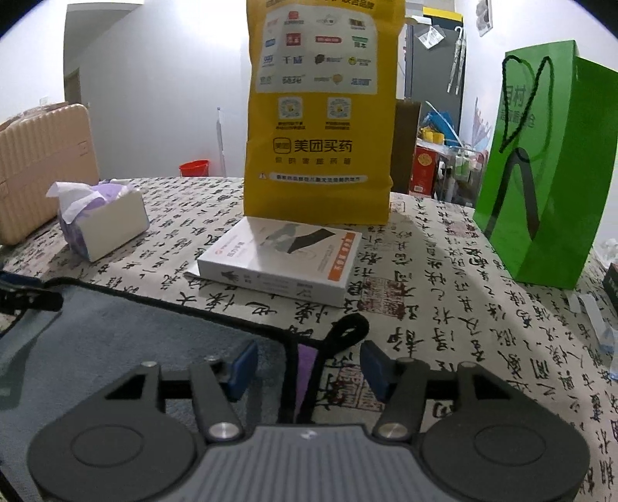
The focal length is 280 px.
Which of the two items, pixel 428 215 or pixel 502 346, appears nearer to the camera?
pixel 502 346

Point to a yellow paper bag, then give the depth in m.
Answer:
(320, 116), 0.245 m

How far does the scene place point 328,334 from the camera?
0.619 feet

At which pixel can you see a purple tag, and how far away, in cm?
(304, 359), 17.2 cm

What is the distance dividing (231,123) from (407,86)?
5.559 ft

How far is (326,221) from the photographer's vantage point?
0.327 meters

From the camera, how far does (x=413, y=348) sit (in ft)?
0.612

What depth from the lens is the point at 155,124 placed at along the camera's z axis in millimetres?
2514

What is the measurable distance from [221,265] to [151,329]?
0.262 feet

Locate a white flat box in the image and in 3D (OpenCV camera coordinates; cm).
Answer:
[282,258], at (-2.2, -1.8, 23.8)

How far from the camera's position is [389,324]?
0.207 m

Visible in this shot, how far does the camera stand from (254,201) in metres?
0.325

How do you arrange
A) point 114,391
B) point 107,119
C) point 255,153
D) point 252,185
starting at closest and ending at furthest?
point 114,391 < point 255,153 < point 252,185 < point 107,119

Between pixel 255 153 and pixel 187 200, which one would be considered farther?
pixel 187 200

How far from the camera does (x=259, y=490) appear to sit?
0.039 meters

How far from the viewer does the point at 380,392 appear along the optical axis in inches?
3.63

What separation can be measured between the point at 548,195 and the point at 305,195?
0.840 feet

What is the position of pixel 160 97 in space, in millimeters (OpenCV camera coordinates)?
(-1590, -1950, 2314)

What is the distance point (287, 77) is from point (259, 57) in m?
0.043

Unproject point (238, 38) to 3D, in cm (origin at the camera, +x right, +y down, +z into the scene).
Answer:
(-63.5, -217.3, 184.0)

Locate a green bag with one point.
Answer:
(548,170)
